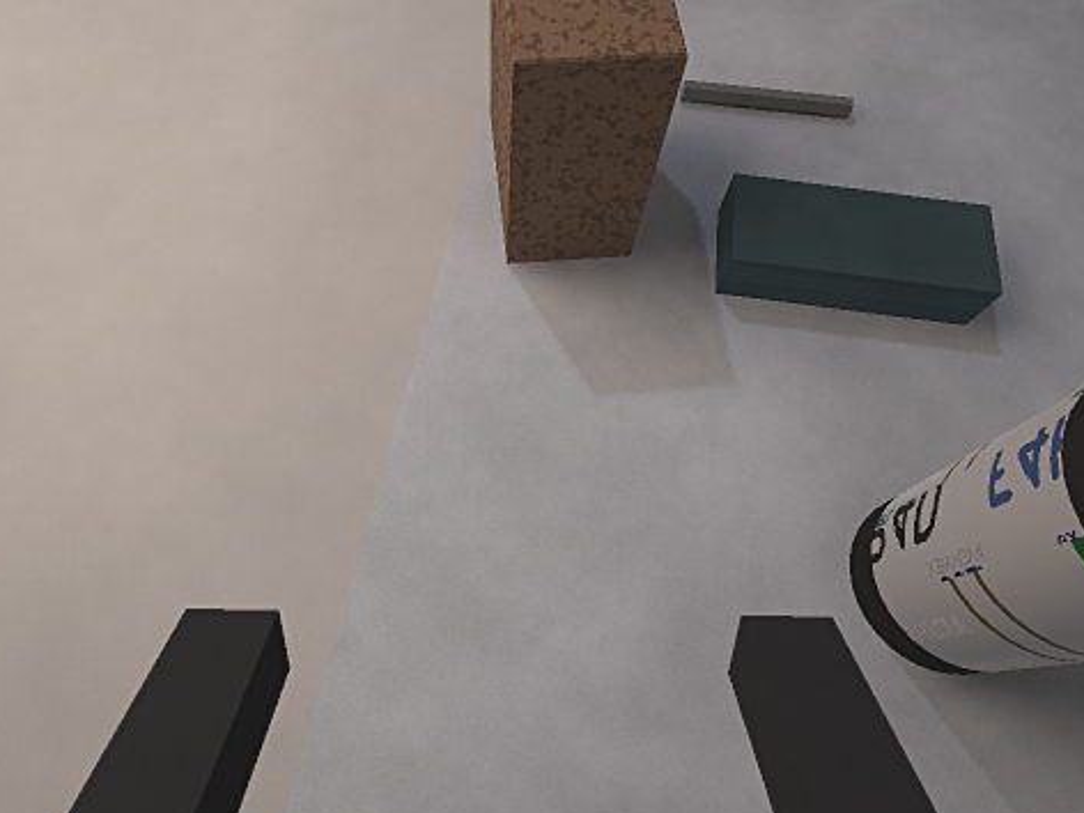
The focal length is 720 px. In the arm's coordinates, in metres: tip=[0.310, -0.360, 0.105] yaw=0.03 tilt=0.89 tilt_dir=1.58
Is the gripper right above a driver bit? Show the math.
Driver bit: pixel (765, 99)
Spot straight below the gripper: (501, 684)
Error right in the picture: about 0.107 m
Error up in the picture: about 0.233 m
Picture right, in the arm's axes = (cos(yaw), sin(yaw)) = (cos(0.03), sin(0.03)) = (1.000, 0.030)
Picture up, in the arm's axes = (-sin(yaw), cos(yaw)) = (-0.030, 1.000)
Move = error right * picture right + error up * picture up = 0.107 * (1.000, 0.030) + 0.233 * (-0.030, 1.000) = (0.100, 0.236) m
New position = tip + move = (0.310, -0.360) + (0.100, 0.236) = (0.410, -0.124) m
Length of the move = sqrt(0.100^2 + 0.236^2) = 0.256 m
Lined up (within 0.02 m)? 0.256 >= 0.02, so no
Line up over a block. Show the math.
Block: pixel (855, 249)
Spot straight below the gripper: (501, 684)
Error right in the picture: about 0.123 m
Error up in the picture: about 0.146 m
Picture right, in the arm's axes = (cos(yaw), sin(yaw)) = (cos(0.03), sin(0.03)) = (1.000, 0.030)
Picture up, in the arm's axes = (-sin(yaw), cos(yaw)) = (-0.030, 1.000)
Move = error right * picture right + error up * picture up = 0.123 * (1.000, 0.030) + 0.146 * (-0.030, 1.000) = (0.119, 0.150) m
New position = tip + move = (0.310, -0.360) + (0.119, 0.150) = (0.429, -0.210) m
Length of the move = sqrt(0.119^2 + 0.150^2) = 0.191 m
Lined up before moving (within 0.02 m)? 0.191 >= 0.02, so no
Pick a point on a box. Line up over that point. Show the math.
Box: pixel (579, 120)
Spot straight below the gripper: (501, 684)
Error right in the picture: about 0.020 m
Error up in the picture: about 0.153 m
Picture right, in the arm's axes = (cos(yaw), sin(yaw)) = (cos(0.03), sin(0.03)) = (1.000, 0.030)
Picture up, in the arm's axes = (-sin(yaw), cos(yaw)) = (-0.030, 1.000)
Move = error right * picture right + error up * picture up = 0.020 * (1.000, 0.030) + 0.153 * (-0.030, 1.000) = (0.015, 0.154) m
New position = tip + move = (0.310, -0.360) + (0.015, 0.154) = (0.325, -0.206) m
Length of the move = sqrt(0.015^2 + 0.154^2) = 0.155 m
Lined up before moving (within 0.02 m)? 0.155 >= 0.02, so no
